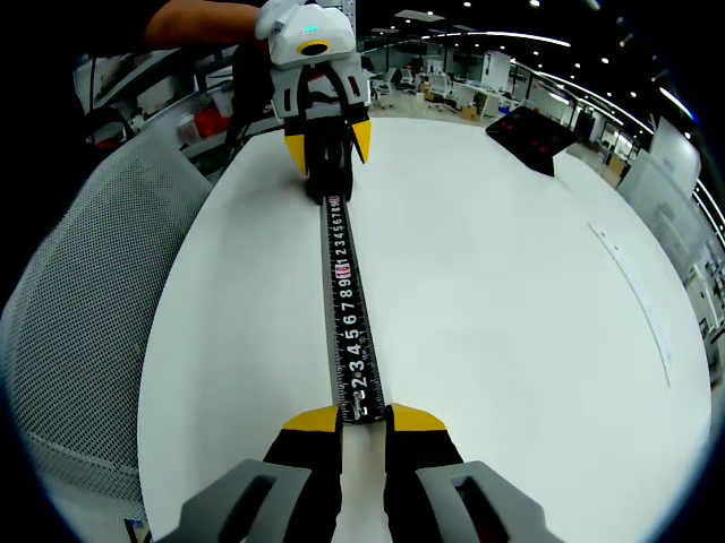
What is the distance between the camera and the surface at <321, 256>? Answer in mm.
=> About 194 millimetres from the camera.
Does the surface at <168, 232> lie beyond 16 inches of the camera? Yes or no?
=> No
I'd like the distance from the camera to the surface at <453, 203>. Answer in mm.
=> The surface at <453, 203> sits about 238 millimetres away.
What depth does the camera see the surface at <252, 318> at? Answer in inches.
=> 6.3 inches.
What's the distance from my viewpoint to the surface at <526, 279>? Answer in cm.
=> Maybe 17.4 centimetres.
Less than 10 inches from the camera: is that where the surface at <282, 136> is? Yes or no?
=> No
